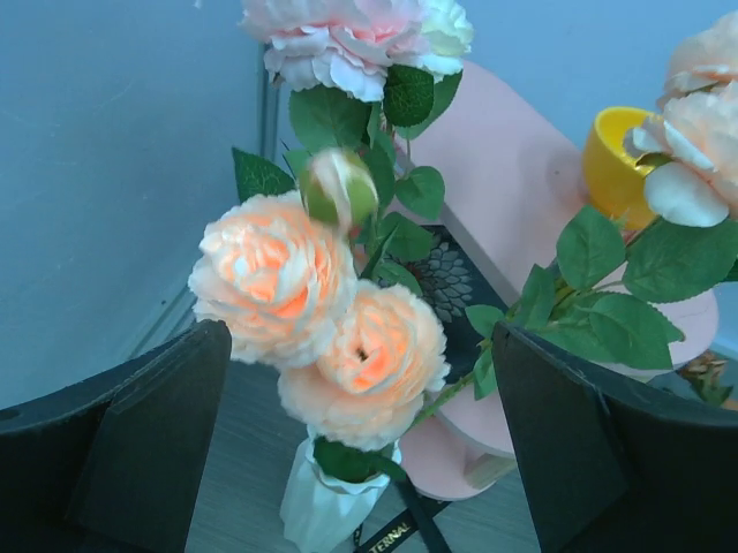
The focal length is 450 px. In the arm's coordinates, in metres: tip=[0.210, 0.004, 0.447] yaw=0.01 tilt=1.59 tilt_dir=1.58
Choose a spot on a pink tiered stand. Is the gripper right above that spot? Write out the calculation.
Pink tiered stand: at (511, 169)
Spot straight below the gripper: (333, 407)
Error right in the picture ≈ 0.140 m
Error up in the picture ≈ 0.225 m
Picture right, in the arm's axes = (cos(yaw), sin(yaw)) = (cos(0.01), sin(0.01)) = (1.000, 0.010)
Picture up, in the arm's axes = (-sin(yaw), cos(yaw)) = (-0.010, 1.000)
Move = error right × picture right + error up × picture up = 0.140 × (1.000, 0.010) + 0.225 × (-0.010, 1.000) = (0.138, 0.226) m
New position = tip + move = (0.210, 0.004) + (0.138, 0.226) = (0.348, 0.230) m
Distance to move = √(0.138² + 0.226²) = 0.265 m
Lined up (within 0.02 m)? 0.265 ≥ 0.02, so no
